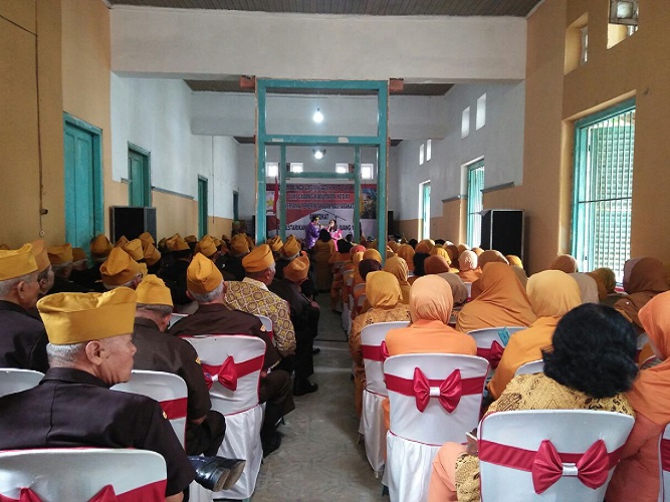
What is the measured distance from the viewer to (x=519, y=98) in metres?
7.12

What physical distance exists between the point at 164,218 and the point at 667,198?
715cm

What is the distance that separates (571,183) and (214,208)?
9.18 m

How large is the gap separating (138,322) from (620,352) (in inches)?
68.4

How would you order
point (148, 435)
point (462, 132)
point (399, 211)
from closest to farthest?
point (148, 435) → point (462, 132) → point (399, 211)

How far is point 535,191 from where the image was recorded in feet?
21.8

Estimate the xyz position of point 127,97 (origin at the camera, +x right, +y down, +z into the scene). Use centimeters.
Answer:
(-285, -210, 704)

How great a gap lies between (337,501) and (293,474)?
355 mm

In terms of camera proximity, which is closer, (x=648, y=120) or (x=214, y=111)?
(x=648, y=120)

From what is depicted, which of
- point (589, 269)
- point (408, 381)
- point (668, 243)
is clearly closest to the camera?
point (408, 381)

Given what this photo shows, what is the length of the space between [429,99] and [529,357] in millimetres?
9777

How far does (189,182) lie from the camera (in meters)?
10.6

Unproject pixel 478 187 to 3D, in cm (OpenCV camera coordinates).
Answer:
(271, -120, 973)

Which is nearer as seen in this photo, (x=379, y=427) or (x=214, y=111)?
(x=379, y=427)

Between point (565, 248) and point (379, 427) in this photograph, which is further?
point (565, 248)

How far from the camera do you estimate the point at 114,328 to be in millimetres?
1357

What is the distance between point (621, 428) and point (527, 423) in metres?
0.27

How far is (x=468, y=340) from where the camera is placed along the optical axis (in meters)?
2.25

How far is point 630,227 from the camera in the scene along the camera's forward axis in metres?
4.86

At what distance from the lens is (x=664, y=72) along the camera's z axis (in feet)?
13.8

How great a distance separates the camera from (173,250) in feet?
20.7

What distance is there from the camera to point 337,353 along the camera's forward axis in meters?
5.26

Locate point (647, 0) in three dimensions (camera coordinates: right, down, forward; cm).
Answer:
(266, -214, 441)
